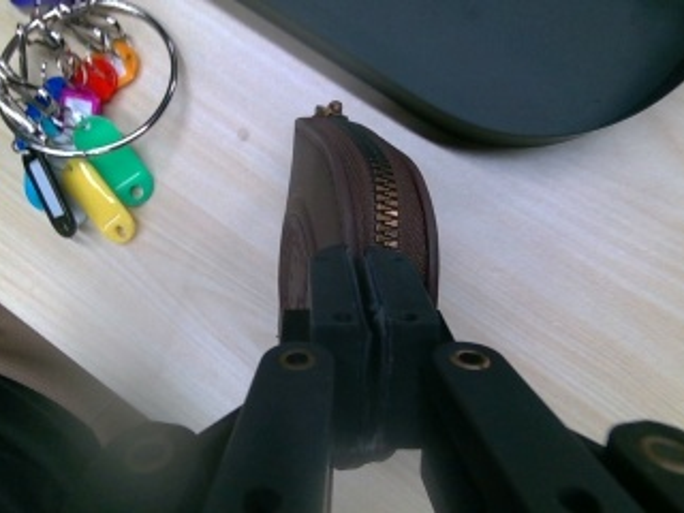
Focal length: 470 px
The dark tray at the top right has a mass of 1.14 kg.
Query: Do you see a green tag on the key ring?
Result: Yes, a green tag is hanging on the ring.
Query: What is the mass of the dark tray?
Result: 1.14 kg
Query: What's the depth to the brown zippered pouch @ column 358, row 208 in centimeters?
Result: 13.7cm
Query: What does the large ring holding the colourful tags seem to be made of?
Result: Shiny metal
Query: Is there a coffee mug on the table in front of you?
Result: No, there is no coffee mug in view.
